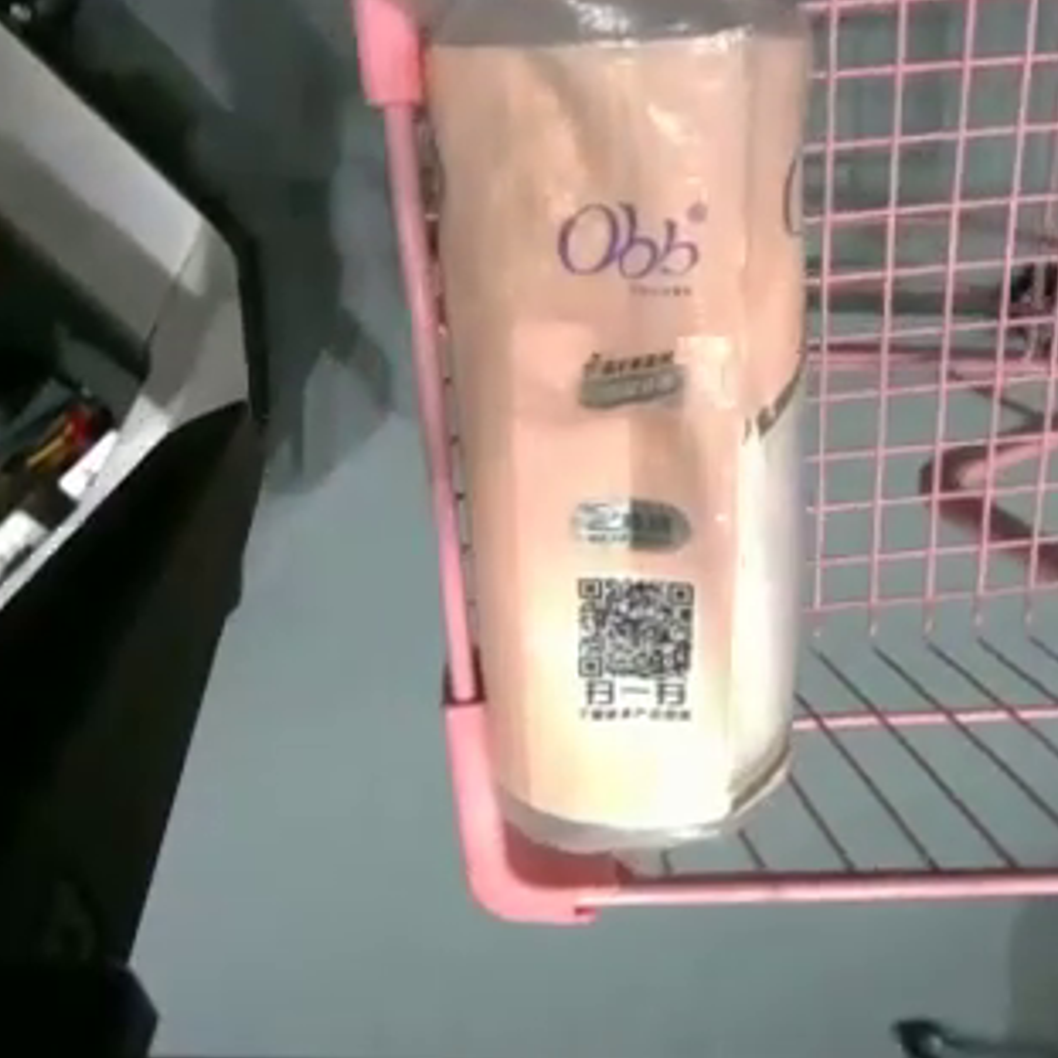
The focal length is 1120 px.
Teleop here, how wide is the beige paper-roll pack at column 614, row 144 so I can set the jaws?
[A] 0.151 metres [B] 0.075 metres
[B]
